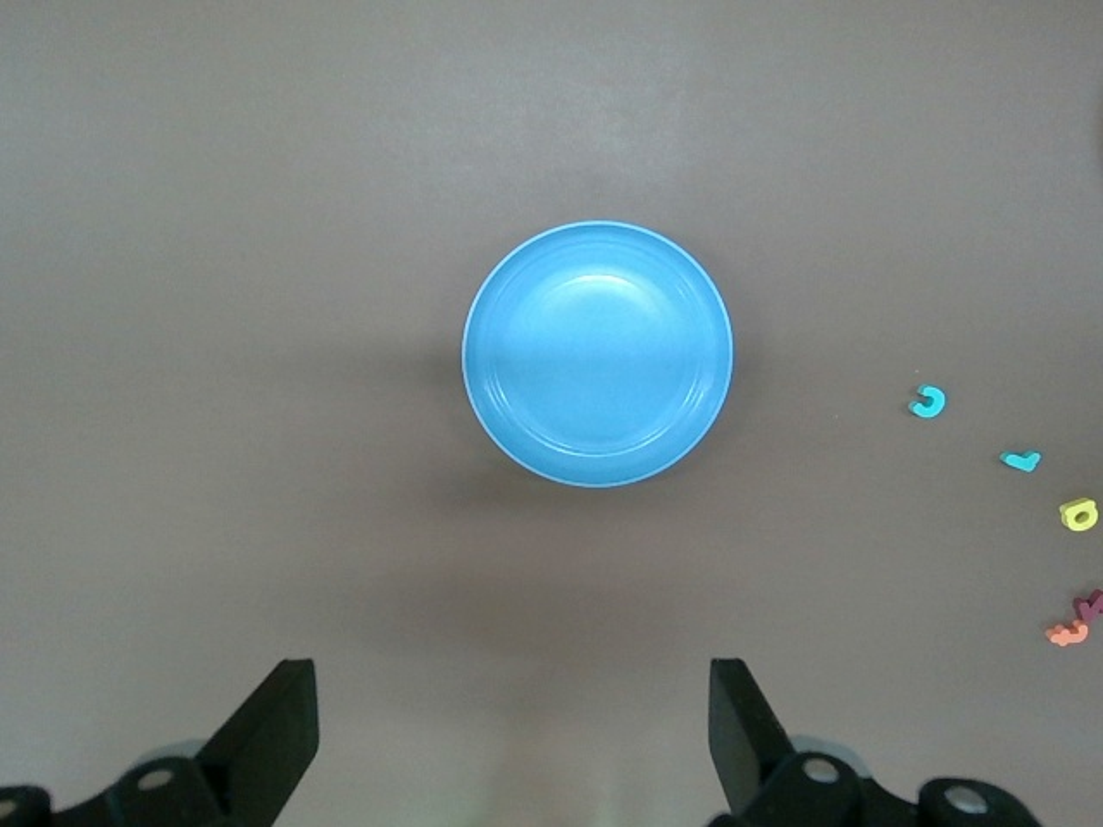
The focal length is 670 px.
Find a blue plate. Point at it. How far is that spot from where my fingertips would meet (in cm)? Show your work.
Where the fingertips would meet: at (514, 673), depth ≈ 16.4 cm
Blue plate: at (598, 352), depth ≈ 50.6 cm
Ahead = object depth - fingertip depth = 50.6 - 16.4 = 34.2 cm
Right of the fingertips ≈ 4.2 cm
Down from the fingertips ≈ -11.4 cm
Total distance = sqrt(ahead^2 + right^2 + down^2) = sqrt(34.2^2 + 4.2^2 + (-11.4)^2) = 36.3 cm
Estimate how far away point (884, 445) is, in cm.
53.0
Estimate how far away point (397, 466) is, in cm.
53.7
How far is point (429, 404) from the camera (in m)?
0.523
